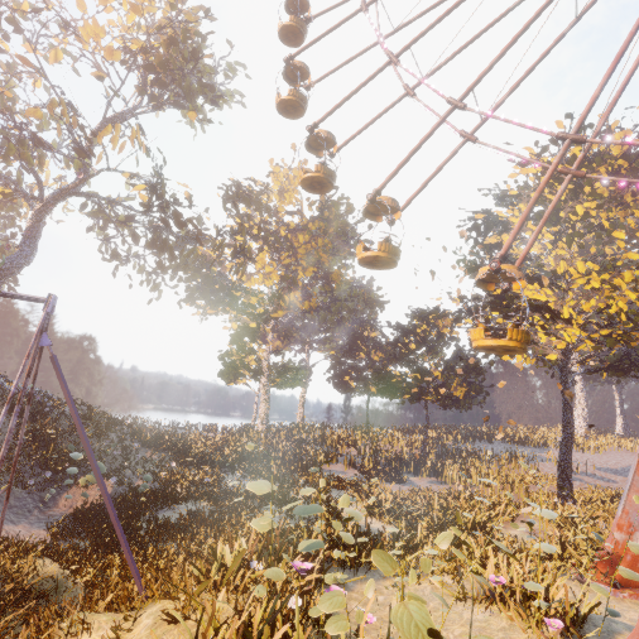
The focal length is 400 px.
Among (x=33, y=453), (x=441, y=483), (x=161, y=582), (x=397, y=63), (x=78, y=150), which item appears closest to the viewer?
(x=161, y=582)

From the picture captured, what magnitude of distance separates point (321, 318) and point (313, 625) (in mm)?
39058

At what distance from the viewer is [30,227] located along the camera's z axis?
24121mm

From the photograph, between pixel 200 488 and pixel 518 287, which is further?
pixel 200 488

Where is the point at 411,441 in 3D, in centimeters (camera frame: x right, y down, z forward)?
(861, 1122, 3864)

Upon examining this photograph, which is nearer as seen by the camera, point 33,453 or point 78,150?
point 33,453

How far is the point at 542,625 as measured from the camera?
897 cm

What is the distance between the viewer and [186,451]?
24596 mm

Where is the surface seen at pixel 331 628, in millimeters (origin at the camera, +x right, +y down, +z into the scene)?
(170, 4143, 5779)

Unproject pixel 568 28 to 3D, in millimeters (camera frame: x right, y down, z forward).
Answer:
(9714, -11352, 14834)

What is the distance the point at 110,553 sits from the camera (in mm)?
12344

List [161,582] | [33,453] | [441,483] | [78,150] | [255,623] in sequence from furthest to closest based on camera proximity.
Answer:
[441,483], [78,150], [33,453], [161,582], [255,623]

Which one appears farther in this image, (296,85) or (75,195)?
(75,195)

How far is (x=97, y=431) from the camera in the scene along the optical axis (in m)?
20.0

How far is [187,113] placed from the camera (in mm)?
31423

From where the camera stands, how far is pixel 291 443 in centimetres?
3628

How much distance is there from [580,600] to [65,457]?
18601 millimetres

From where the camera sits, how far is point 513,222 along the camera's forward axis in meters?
23.4

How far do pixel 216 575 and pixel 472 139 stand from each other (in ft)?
54.4

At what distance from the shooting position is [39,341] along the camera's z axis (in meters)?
9.06

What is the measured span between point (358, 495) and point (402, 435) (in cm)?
2282

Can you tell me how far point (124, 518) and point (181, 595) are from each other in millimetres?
7680

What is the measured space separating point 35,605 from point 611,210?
90.6 ft
